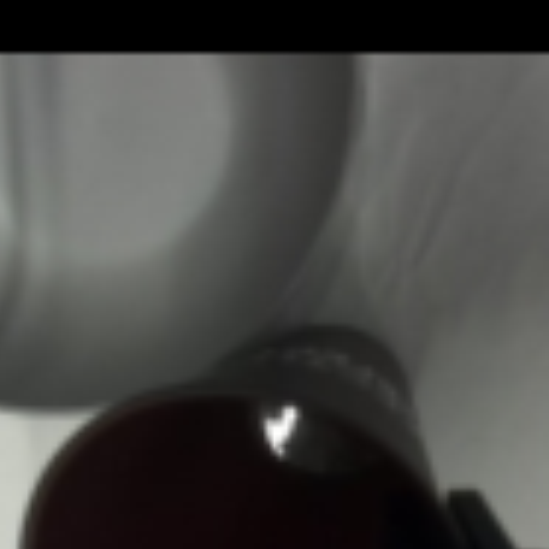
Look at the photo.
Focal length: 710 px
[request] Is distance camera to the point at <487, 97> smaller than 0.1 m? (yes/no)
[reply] No
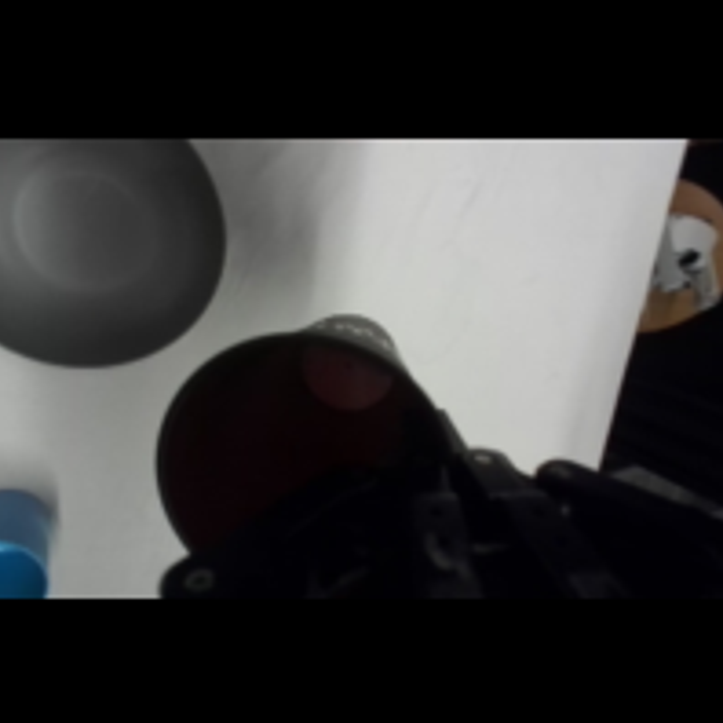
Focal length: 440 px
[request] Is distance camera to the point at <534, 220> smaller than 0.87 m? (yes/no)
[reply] Yes
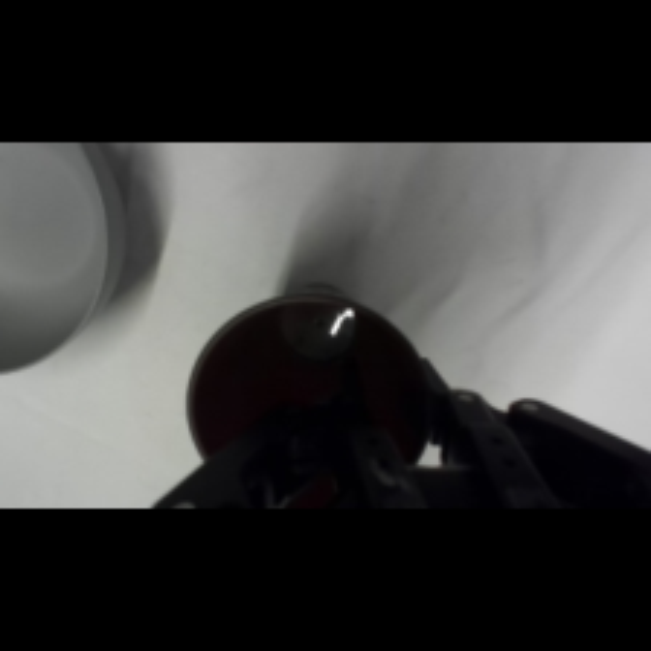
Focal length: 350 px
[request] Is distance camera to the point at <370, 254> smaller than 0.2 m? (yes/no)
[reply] No
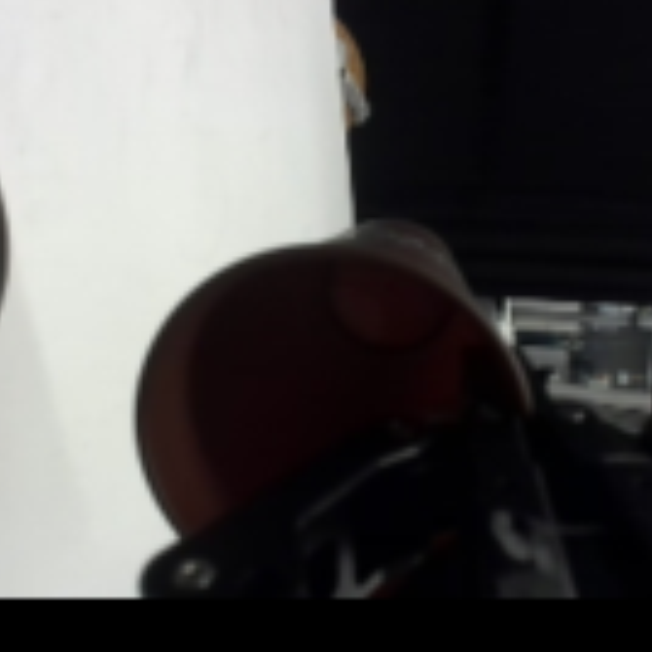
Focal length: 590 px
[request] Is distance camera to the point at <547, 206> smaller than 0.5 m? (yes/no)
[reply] No
